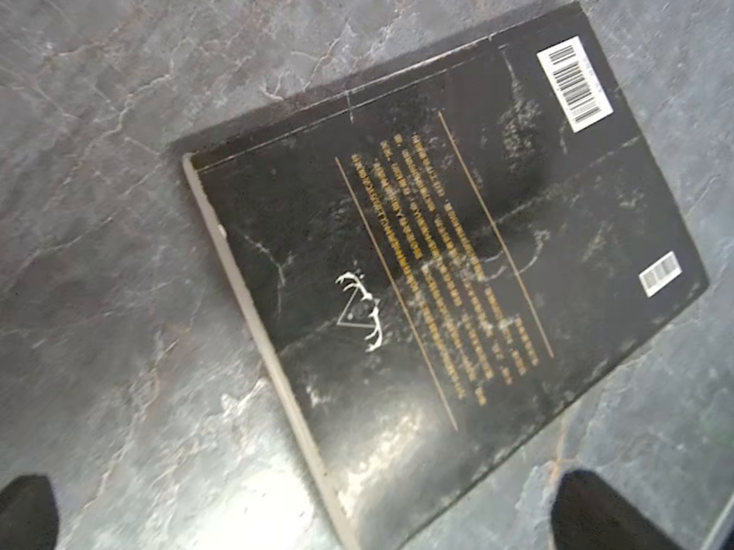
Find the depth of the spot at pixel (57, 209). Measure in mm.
163
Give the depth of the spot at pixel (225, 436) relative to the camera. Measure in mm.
188
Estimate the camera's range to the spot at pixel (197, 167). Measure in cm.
17.1
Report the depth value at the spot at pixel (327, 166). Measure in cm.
19.5
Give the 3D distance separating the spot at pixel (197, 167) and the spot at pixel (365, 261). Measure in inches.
2.7
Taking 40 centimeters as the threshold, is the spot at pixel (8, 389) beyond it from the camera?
nope
